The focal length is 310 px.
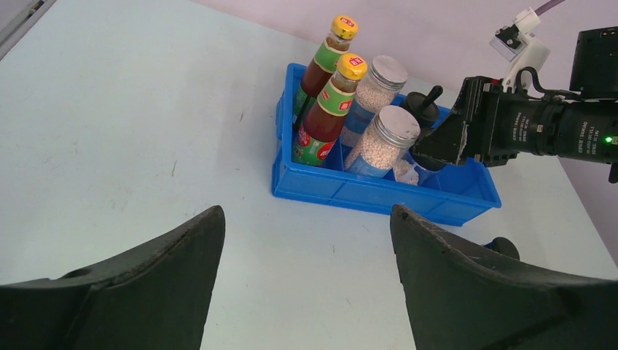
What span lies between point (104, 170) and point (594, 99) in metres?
0.518

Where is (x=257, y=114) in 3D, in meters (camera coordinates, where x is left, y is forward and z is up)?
(0.087, 0.513, 0.100)

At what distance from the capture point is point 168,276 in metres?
0.089

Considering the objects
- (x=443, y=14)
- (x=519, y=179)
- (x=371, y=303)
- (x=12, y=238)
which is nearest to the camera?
(x=12, y=238)

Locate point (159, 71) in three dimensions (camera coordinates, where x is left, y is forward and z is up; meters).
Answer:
(0.239, 0.492, 0.165)

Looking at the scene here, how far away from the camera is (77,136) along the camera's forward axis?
39.1 cm

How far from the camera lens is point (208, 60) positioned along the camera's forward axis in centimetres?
54.2

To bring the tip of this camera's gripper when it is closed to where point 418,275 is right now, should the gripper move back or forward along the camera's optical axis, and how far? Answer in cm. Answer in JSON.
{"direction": "back", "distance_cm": 3.9}

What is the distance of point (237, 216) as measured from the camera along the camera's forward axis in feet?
1.342

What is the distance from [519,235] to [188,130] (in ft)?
1.988

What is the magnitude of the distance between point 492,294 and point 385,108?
337mm

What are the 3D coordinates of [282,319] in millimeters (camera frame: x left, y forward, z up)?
(33, 360, -166)

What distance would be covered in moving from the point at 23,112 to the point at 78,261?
21.2cm

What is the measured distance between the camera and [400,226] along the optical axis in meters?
0.132

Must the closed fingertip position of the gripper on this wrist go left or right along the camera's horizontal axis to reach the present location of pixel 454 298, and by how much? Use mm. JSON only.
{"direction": "right", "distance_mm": 41}

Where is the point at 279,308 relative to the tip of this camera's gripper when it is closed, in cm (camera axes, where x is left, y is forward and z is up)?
(3.5, 21.6, -13.7)

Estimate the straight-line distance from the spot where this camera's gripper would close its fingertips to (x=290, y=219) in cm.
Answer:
28.7

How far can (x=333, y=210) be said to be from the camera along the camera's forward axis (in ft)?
1.527

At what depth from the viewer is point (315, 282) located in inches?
15.65

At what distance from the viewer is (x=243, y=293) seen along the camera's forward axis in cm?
36.1

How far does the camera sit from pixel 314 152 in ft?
1.388

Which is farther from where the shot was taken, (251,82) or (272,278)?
(251,82)

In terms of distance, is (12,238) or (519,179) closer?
(12,238)

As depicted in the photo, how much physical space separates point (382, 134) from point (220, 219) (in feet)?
0.885

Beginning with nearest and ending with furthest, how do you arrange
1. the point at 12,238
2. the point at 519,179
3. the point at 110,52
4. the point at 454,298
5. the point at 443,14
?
the point at 454,298 → the point at 12,238 → the point at 110,52 → the point at 443,14 → the point at 519,179

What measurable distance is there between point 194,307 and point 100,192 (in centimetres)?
33.0

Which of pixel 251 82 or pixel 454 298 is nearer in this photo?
pixel 454 298
